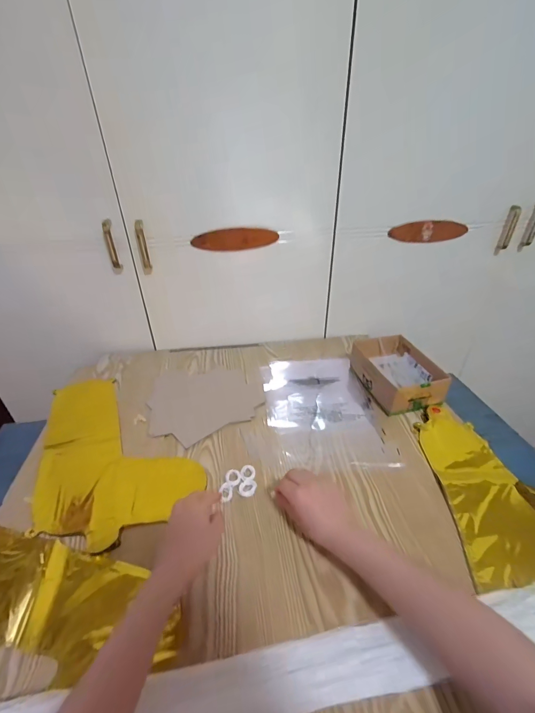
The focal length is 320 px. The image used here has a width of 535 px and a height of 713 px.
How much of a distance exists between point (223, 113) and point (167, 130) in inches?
4.54

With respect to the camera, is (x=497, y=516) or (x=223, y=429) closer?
(x=497, y=516)

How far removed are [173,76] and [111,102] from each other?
0.405ft

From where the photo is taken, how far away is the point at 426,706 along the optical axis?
0.312 meters

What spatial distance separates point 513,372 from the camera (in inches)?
54.03

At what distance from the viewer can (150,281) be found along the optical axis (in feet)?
2.497

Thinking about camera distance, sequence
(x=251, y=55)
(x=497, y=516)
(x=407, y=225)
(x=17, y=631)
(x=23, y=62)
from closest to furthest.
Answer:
(x=17, y=631) < (x=497, y=516) < (x=23, y=62) < (x=251, y=55) < (x=407, y=225)

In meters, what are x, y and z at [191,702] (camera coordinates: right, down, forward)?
(-0.071, 0.322, 0.299)

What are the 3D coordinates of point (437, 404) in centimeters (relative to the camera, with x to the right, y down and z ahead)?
(35.3, 10.0, 66.5)

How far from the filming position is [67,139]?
0.583m

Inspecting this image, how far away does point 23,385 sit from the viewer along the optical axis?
912 millimetres

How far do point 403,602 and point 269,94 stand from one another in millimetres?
816

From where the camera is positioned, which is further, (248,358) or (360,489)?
(248,358)

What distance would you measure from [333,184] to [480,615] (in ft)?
2.394

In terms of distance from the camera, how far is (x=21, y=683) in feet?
1.072

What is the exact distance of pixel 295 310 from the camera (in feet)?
2.783

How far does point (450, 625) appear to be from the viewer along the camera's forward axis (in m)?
0.293

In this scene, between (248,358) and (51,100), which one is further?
(248,358)

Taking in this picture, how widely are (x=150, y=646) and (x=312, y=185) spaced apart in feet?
2.543

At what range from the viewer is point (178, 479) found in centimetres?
52.0

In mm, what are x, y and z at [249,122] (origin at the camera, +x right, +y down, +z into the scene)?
(-37, -469, 641)

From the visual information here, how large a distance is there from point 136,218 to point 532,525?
881 mm

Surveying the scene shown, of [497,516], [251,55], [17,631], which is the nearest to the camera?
[17,631]
